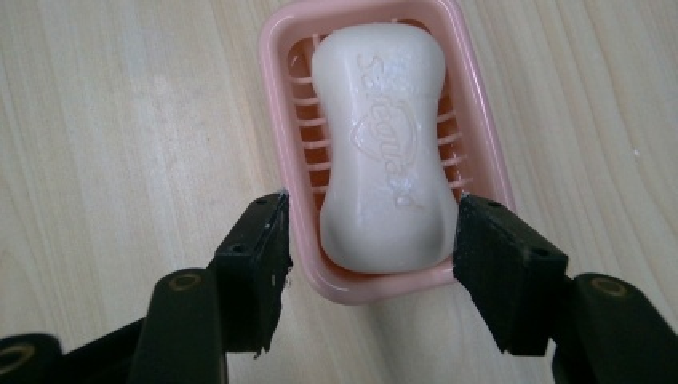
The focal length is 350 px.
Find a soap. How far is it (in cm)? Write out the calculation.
Position in the image: (387, 144)
Endpoints: (378, 22), (391, 272)
Apparent size = sqrt((391 - 378)**2 + (272 - 22)**2) = 250 px
Actual size ~ 8.9 cm
Distance from the camera = focal length * actual size / apparent size = 350 * 8.9 / 250 = 12.5 cm
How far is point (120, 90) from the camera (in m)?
0.167
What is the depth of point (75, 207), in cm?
16.2
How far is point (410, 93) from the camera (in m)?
0.119
